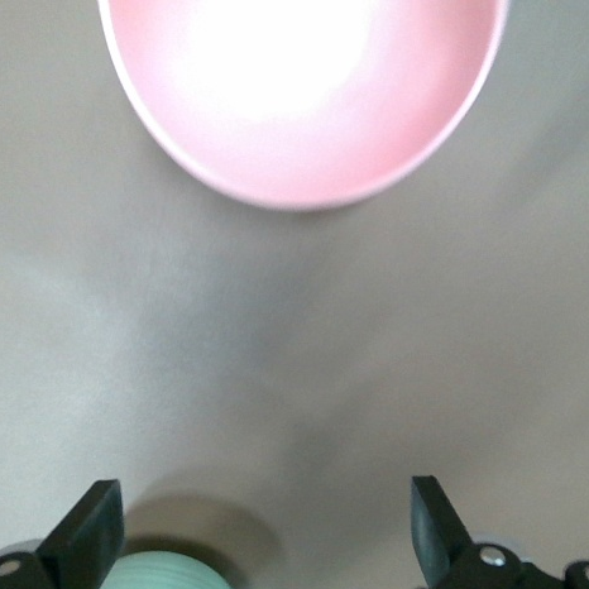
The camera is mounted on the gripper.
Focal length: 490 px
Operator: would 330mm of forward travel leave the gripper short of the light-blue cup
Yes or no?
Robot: No.
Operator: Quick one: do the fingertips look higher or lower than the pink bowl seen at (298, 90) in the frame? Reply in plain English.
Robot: The fingertips are lower in the frame.
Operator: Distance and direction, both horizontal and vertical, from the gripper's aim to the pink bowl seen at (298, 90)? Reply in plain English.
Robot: To center the pink bowl on the tool axis, the gripper moves 10mm right and 148mm up.
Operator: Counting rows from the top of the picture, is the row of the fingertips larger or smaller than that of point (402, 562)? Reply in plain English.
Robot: The row number is smaller for the fingertips.
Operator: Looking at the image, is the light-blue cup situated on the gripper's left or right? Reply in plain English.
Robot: Relative to the end effector, the light-blue cup falls on the left.
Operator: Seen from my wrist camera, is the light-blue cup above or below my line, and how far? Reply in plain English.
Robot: Seen from the wrist camera, the light-blue cup sits off the gripper axis vertically, at 136mm down.
